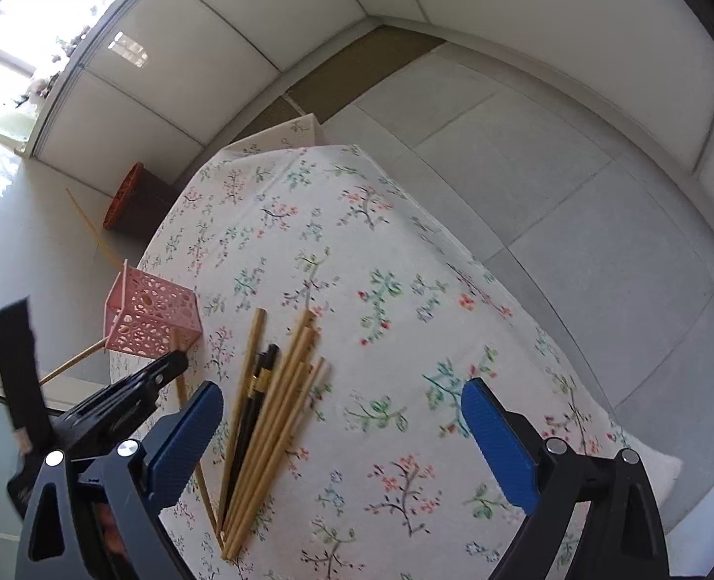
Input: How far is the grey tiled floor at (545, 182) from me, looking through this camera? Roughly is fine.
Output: About 0.42m.
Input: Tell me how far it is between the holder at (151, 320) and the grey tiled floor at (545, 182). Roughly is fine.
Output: About 0.59m.
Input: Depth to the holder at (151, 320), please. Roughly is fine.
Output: About 0.25m.
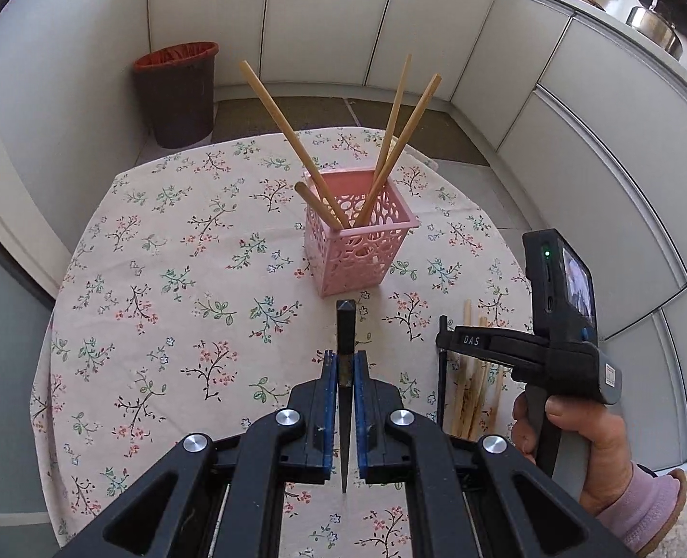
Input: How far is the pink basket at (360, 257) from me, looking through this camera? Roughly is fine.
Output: About 0.25m.
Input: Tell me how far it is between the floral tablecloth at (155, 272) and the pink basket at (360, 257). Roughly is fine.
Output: About 0.22m.
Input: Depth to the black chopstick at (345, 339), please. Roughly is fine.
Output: About 0.12m.
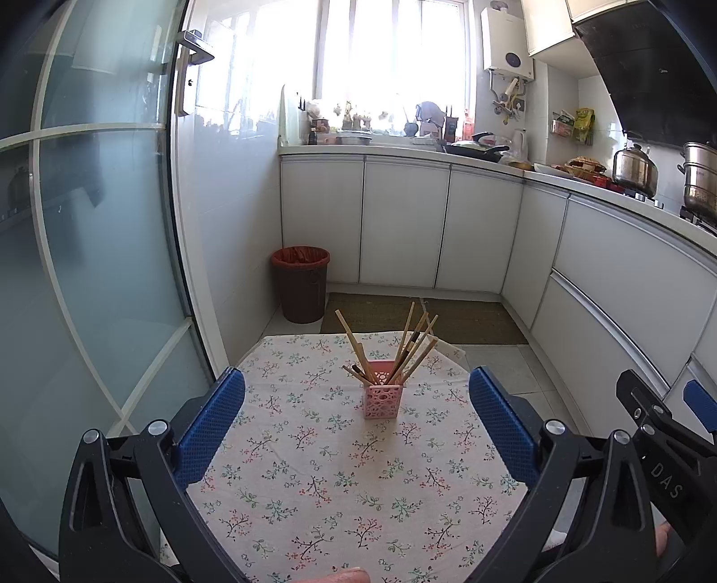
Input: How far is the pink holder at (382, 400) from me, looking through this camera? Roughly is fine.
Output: About 0.49m.
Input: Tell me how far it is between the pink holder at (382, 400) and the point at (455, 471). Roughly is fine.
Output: About 0.20m.
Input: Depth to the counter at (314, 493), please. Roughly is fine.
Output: About 0.36m.
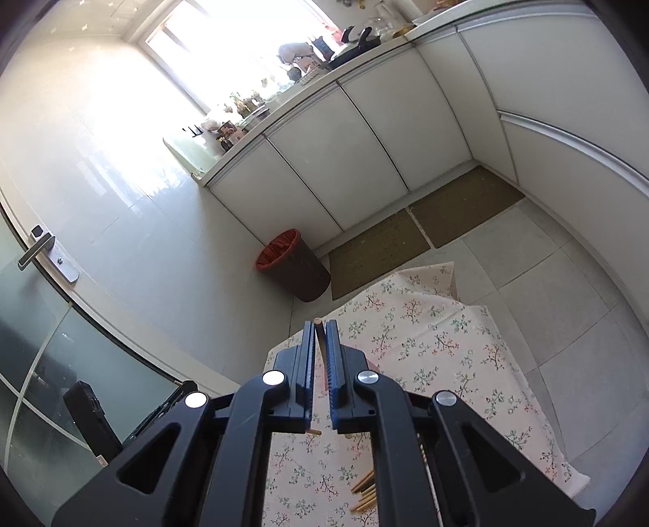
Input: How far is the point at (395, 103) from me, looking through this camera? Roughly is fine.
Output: About 0.87m.
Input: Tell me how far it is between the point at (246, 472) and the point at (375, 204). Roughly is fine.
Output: About 1.25m.
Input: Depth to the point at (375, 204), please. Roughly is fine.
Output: About 1.20m.
